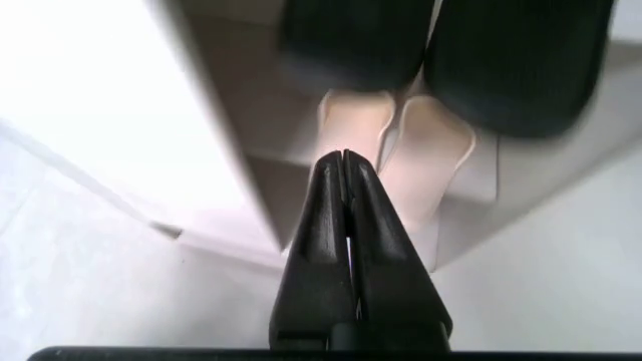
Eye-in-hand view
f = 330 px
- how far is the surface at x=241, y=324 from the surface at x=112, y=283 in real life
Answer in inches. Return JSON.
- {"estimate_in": 12.0}
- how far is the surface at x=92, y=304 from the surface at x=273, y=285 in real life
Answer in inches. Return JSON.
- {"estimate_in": 15.3}
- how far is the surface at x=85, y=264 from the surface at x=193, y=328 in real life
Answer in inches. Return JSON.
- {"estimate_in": 11.9}
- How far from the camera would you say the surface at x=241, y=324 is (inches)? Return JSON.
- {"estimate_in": 25.6}
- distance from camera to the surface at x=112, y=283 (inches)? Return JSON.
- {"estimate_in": 27.6}
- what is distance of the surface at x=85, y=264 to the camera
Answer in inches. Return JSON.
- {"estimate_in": 28.6}
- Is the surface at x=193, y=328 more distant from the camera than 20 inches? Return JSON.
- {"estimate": true}
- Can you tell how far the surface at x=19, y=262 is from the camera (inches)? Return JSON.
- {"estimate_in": 29.0}
